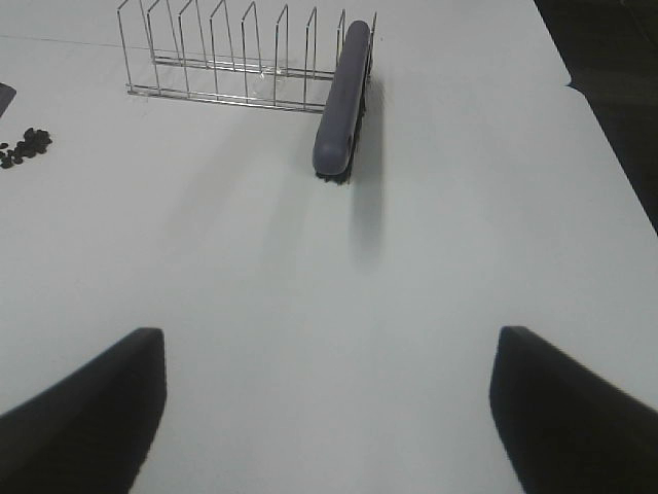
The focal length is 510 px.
Seen from the camera, the spot at pixel [345, 205] lies at a depth of 53cm.
From the lens, the spot at pixel [221, 90] is about 66cm away.
The spot at pixel [378, 339] lies at roughly 42cm from the camera.
The depth gap between the spot at pixel [380, 409] and the farther spot at pixel [289, 96] is 29cm.
